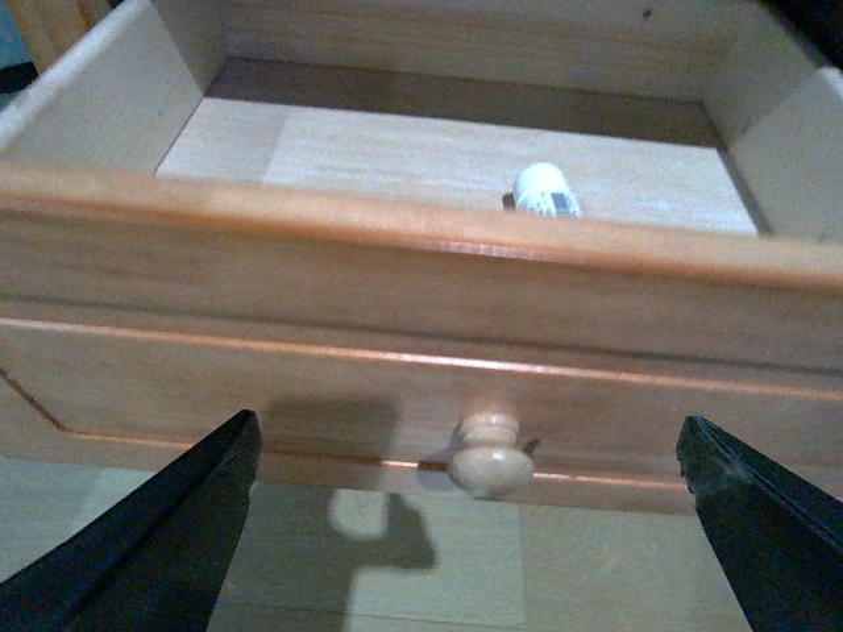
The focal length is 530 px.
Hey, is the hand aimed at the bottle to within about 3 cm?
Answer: no
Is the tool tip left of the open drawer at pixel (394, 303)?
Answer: no
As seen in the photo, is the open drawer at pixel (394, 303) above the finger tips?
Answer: yes
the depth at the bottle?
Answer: approximately 26 cm
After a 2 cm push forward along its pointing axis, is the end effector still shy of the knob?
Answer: yes
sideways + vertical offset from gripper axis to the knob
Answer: 1 cm right and 4 cm down
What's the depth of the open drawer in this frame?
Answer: approximately 12 cm
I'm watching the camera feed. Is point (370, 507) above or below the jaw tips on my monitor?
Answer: below
